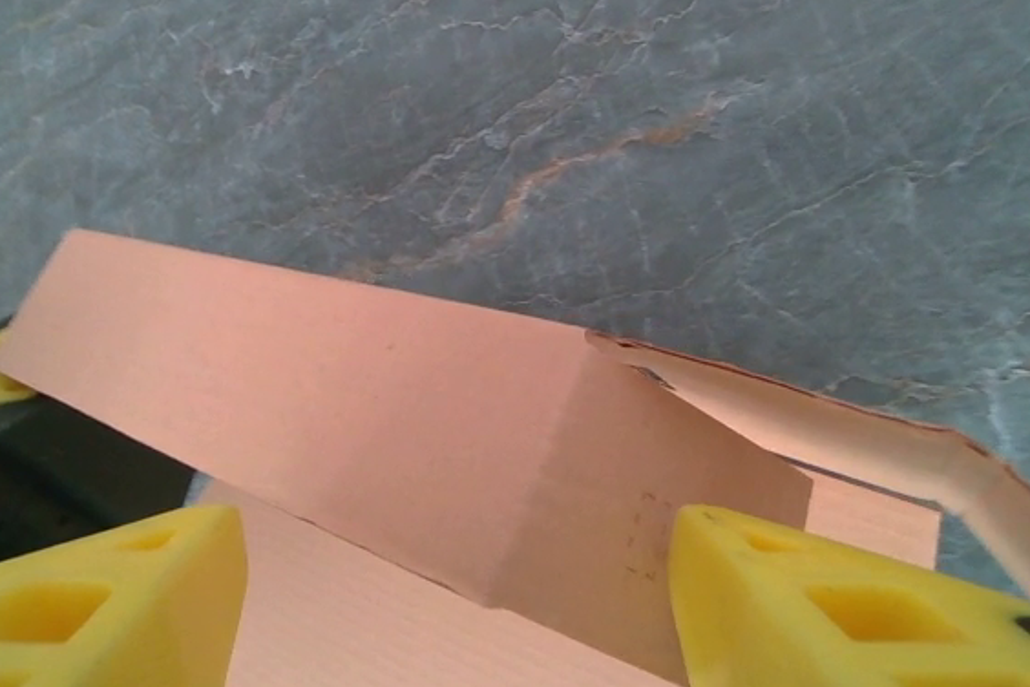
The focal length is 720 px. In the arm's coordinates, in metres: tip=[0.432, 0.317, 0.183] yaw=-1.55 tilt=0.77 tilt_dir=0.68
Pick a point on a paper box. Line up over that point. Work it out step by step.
Paper box: pixel (497, 452)
Where the gripper would land: (457, 536)
Gap right in the picture: about 0.004 m
Gap up in the picture: about 0.011 m
Picture right, in the arm's axes = (cos(yaw), sin(yaw)) = (cos(-1.55), sin(-1.55)) = (0.021, -1.000)
Picture up, in the arm's axes = (-sin(yaw), cos(yaw)) = (1.000, 0.021)
Move = gap right * picture right + gap up * picture up = 0.004 * (0.021, -1.000) + 0.011 * (1.000, 0.021) = (0.011, -0.004) m
New position = tip + move = (0.432, 0.317) + (0.011, -0.004) = (0.443, 0.313) m
Length of the move = sqrt(0.011^2 + (-0.004)^2) = 0.012 m
Already lined up (within 0.02 m)? 0.012 < 0.02, so yes
